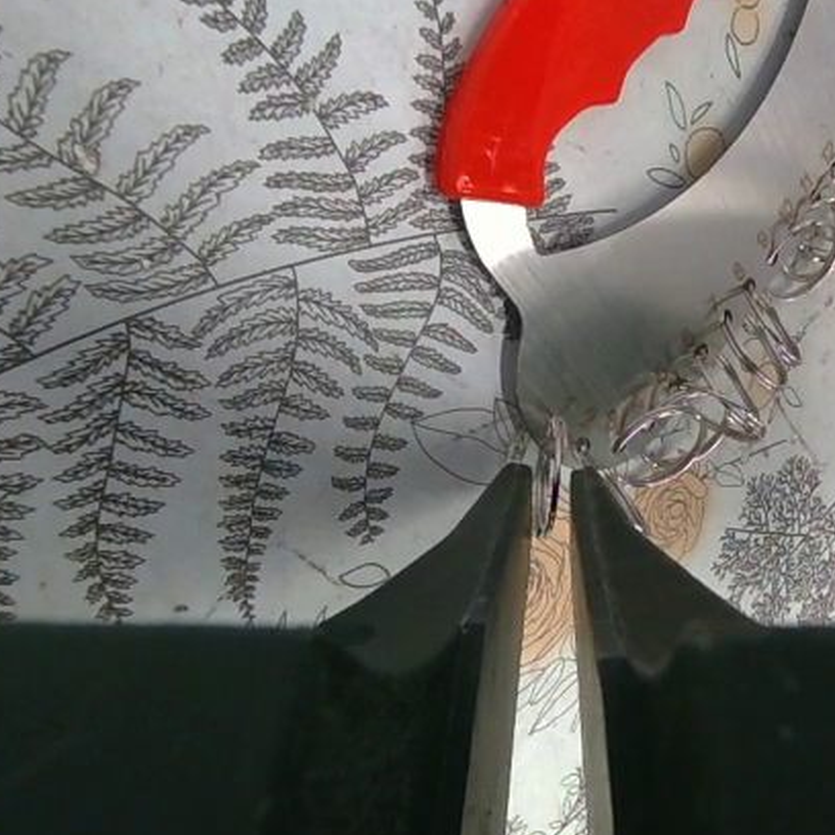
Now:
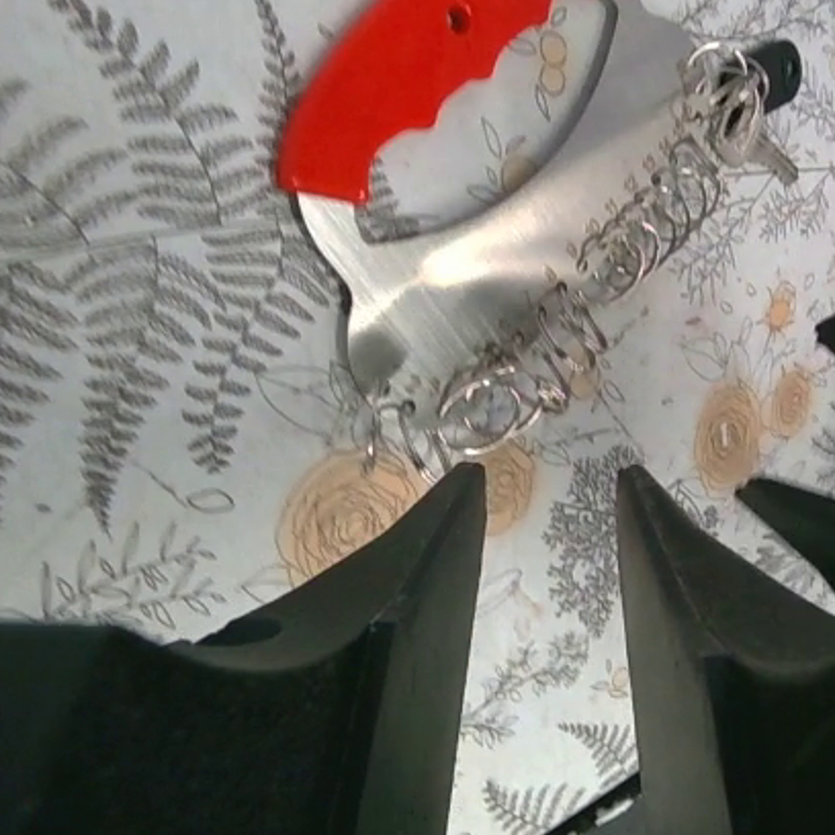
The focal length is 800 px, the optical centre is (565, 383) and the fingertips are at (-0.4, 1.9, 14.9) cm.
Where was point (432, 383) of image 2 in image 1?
[608, 415]
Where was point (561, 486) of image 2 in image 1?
[734, 509]
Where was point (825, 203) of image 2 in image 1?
out of view
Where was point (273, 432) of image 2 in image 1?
[432, 489]
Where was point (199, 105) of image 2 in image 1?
[342, 92]
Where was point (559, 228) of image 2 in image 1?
[749, 213]
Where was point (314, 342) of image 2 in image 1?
[476, 378]
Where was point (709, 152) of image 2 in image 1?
out of view
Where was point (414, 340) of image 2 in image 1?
[588, 365]
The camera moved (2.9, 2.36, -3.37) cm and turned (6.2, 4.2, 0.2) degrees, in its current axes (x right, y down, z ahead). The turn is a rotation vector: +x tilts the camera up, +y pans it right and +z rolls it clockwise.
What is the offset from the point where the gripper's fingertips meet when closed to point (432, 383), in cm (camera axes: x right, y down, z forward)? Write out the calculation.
Match in image 1: (608, 415)
Lens distortion: small
Corrected for the turn = (608, 415) rotated by (-6.2, -4.2, -0.2) degrees = (550, 502)
Parallax in y = 502 − 383 = 119 px
Pixels from centre = 502 − 383 = 119 px
Depth = (focal length × move down − pixels from centre × move ahead) ÷ parallax = (800 × 2.36 − 119 × (-3.37)) ÷ 119 = (1888 − (-401.03)) ÷ 119 = 2289.03 ÷ 119 = 19.2 cm
Right of the camera = (x − centre x) × depth ÷ focal length = (432 − 565) × 19.2 ÷ 800 = -3.2 cm
Down from the camera = (y − centre y) × depth ÷ focal length = (383 − 383) × 19.2 ÷ 800 = 0.0 cm
From the fingertips = (right, down, depth) − fingertips = (-3.2, 0.0, 19.2) − (-0.4, 1.9, 14.9) = (-2.8, -1.9, 4.3) cm
Between the fingers? no
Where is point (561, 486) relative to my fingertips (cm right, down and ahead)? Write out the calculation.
Match in image 1: (734, 509)
Lens distortion: small
Corrected for the turn = (734, 509) rotated by (-6.2, -4.2, -0.2) degrees = (677, 597)
Parallax in x = 677 − 561 = 116 px
Pixels from centre = 677 − 565 = 112 px
Depth = (focal length × move right − pixels from centre × move ahead) ÷ parallax = (800 × 2.9 − 112 × (-3.37)) ÷ 116 = (2320 − (-377.44)) ÷ 116 = 2697.44 ÷ 116 = 23.3 cm
Right of the camera = (x − centre x) × depth ÷ focal length = (561 − 565) × 23.3 ÷ 800 = -0.1 cm
Down from the camera = (y − centre y) × depth ÷ focal length = (486 − 383) × 23.3 ÷ 800 = 3.0 cm
From the fingertips = (right, down, depth) − fingertips = (-0.1, 3.0, 23.3) − (-0.4, 1.9, 14.9) = (0.3, 1.1, 8.4) cm
Between the fingers? no
